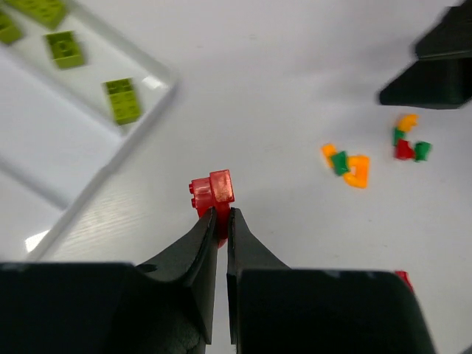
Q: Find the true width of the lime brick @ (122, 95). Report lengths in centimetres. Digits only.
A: 3.0
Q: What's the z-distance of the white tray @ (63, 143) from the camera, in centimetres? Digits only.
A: 32.3
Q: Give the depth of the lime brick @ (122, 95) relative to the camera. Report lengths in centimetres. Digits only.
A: 33.4
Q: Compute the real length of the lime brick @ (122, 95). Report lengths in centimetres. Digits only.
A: 5.2
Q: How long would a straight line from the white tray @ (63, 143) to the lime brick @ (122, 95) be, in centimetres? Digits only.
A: 8.6
